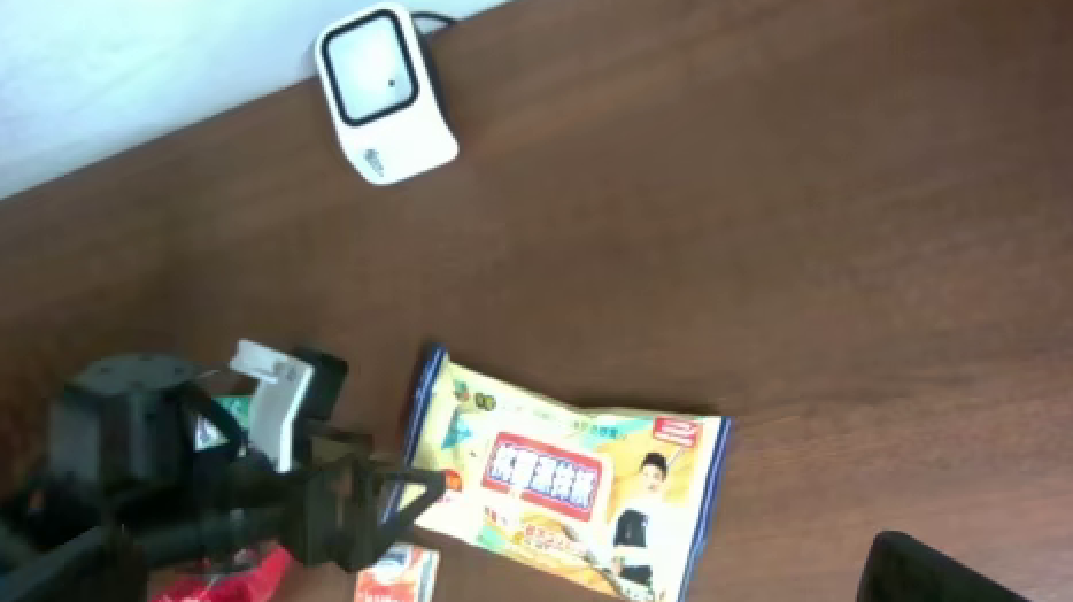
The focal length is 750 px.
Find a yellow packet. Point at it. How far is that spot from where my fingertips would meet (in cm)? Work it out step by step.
Where the fingertips would meet: pixel (497, 568), depth: about 9.5 cm
Yellow packet: pixel (584, 483), depth: about 52.7 cm
Ahead = object depth - fingertip depth = 52.7 - 9.5 = 43.2 cm
Right of the fingertips: about 6.1 cm
Down from the fingertips: about 9.9 cm
Distance = sqrt(ahead^2 + right^2 + down^2) = sqrt(43.2^2 + 6.1^2 + 9.9^2) = 44.7 cm
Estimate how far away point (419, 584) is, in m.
0.538
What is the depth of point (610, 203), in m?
0.598
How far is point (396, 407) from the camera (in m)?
0.604
